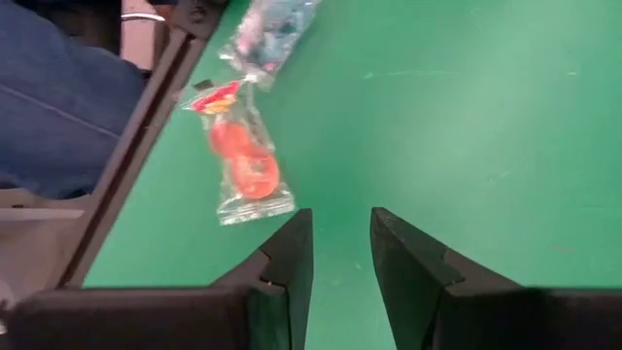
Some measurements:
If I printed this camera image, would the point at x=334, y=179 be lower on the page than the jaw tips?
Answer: No.
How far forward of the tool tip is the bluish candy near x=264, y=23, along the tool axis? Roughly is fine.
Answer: The forward distance from the fingertips along the approach axis to the bluish candy near x=264, y=23 is 8 centimetres.
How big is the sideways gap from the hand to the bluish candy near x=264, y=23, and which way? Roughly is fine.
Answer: Lining my fingers up with the bluish candy near x=264, y=23 takes a sideways move of 3 centimetres to the left.
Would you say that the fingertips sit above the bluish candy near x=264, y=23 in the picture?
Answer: No.
